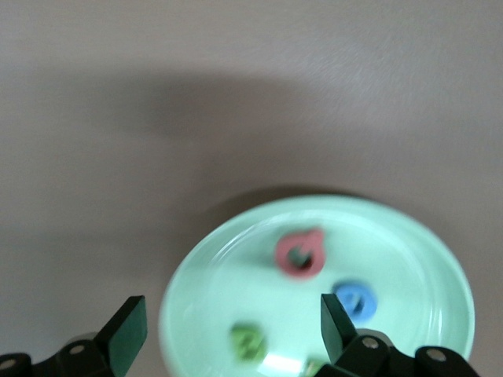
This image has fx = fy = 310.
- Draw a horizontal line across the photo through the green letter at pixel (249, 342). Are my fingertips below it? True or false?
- False.
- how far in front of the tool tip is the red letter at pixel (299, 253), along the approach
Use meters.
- Approximately 0.040 m.
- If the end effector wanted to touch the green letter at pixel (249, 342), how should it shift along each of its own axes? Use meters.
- It's 0.008 m right, 0.066 m down and 0.063 m forward in the gripper's frame.
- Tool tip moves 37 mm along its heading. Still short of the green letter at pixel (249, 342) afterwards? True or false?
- True
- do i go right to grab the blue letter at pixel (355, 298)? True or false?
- True
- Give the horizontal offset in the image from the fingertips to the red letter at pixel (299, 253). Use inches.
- Maybe 1.6 in right.
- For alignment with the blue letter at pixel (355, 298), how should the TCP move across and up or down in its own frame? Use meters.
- Aligning the claw with the blue letter at pixel (355, 298) in gripper coordinates takes 0.085 m right and 0.025 m down.
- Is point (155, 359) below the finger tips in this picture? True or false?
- True.
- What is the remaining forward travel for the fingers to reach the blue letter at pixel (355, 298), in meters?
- About 0.050 m.
